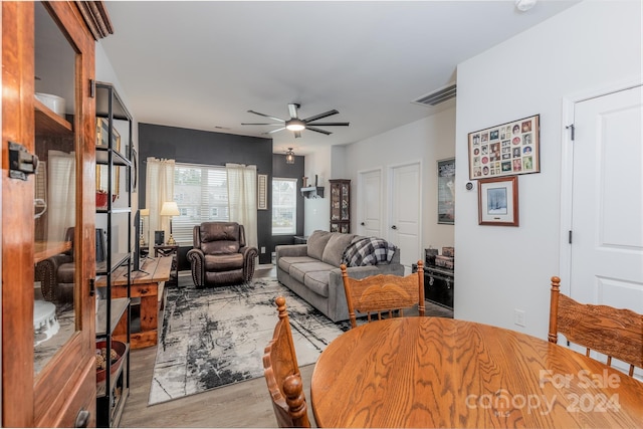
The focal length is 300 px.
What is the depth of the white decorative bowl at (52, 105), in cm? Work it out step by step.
Edge pixels: (35, 93), (65, 113)
True size ≈ 10.7 cm
Size in the image = √((65 − 35)² + (113 − 93)²) = 36 px
Distance = focal length × true size / size in the image = 300 × 10.7 / 36 = 89.2 cm
